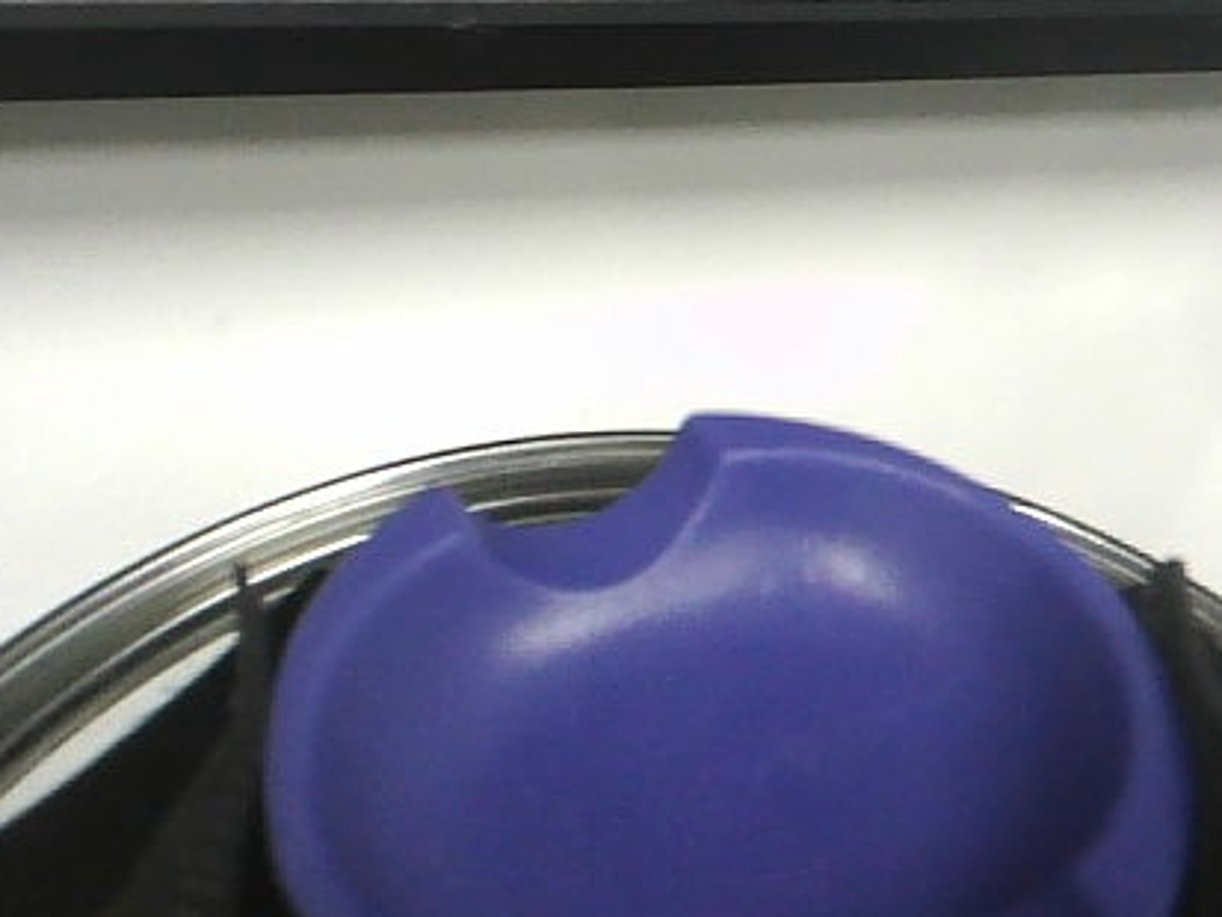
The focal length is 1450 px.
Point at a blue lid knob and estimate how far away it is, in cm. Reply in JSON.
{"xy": [785, 740], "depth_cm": 9.5}
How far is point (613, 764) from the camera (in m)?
0.092
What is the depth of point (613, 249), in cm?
42.3
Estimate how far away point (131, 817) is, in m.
0.075
